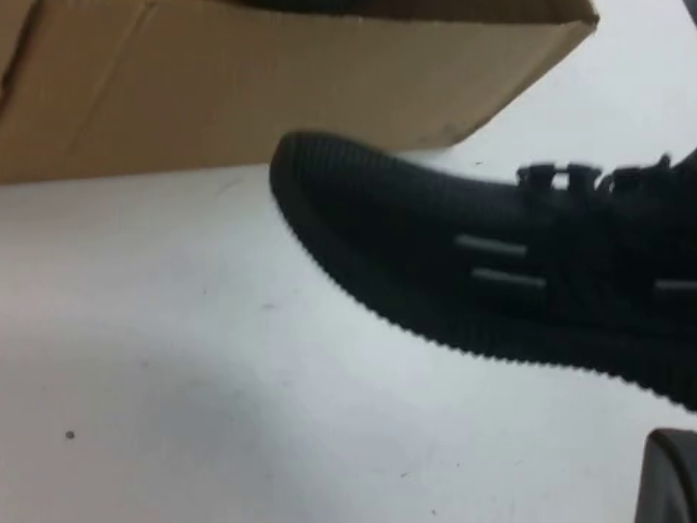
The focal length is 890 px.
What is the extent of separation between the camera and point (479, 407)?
49.8 centimetres

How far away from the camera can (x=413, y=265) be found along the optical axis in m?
0.303

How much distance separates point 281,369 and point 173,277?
2.70 inches

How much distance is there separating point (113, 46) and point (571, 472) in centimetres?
34.9

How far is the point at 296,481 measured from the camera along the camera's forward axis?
0.412 meters

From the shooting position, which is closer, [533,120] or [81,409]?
[81,409]

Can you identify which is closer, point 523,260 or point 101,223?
point 523,260

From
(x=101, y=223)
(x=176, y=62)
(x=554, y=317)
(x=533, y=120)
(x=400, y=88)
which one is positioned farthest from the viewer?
(x=533, y=120)

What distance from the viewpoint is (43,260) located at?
0.394m

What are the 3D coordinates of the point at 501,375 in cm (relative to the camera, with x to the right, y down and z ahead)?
(9.1, 6.8, 52.0)

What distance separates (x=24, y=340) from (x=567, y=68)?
502 millimetres

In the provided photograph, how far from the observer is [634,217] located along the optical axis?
0.295m

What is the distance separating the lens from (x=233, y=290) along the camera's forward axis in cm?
44.2

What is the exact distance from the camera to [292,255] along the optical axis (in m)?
0.473

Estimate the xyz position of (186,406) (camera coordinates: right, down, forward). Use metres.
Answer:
(-0.073, 0.065, 0.398)

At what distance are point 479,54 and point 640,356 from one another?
0.743 ft

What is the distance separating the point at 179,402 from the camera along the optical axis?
397 millimetres

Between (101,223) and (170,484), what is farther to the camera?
(101,223)

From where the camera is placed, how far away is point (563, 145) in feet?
2.189

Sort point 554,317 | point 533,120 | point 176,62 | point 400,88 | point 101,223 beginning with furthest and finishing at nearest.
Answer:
point 533,120 > point 400,88 > point 101,223 > point 176,62 > point 554,317

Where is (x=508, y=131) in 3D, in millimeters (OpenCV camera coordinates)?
(114, -93, 637)

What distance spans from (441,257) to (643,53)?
1.927 ft

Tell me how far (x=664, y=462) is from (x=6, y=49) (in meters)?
0.287
